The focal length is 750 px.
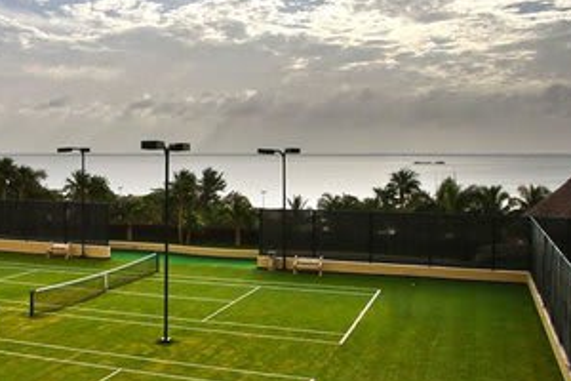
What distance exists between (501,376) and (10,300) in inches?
691

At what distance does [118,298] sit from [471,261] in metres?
16.4

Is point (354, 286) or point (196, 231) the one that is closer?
point (354, 286)

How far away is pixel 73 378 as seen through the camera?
19036 millimetres

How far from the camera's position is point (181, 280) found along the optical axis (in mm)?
34453

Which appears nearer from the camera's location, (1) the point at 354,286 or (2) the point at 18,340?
(2) the point at 18,340

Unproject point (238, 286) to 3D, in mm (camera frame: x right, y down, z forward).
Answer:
(-2150, 4188, 33460)

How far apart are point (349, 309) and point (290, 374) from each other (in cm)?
901

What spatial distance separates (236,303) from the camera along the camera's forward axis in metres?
29.6

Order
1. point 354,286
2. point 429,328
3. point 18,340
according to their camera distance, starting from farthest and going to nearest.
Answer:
point 354,286
point 429,328
point 18,340

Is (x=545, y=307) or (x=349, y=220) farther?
(x=349, y=220)

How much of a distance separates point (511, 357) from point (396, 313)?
5.95 m

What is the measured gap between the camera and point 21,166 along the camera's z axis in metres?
59.5

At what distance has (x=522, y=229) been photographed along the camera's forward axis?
36509 millimetres

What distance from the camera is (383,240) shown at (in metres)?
38.2

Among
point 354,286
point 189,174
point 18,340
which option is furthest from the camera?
point 189,174

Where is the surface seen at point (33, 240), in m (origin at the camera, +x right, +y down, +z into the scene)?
(-14.04, 2.92, 40.44)

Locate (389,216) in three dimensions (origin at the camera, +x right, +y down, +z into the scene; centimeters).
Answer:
(473, 118, 3819)

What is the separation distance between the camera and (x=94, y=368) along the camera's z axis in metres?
20.0

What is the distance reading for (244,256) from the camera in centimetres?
4256

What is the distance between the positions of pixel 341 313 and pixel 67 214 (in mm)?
18039

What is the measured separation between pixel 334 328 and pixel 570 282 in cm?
869

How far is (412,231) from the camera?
124 ft
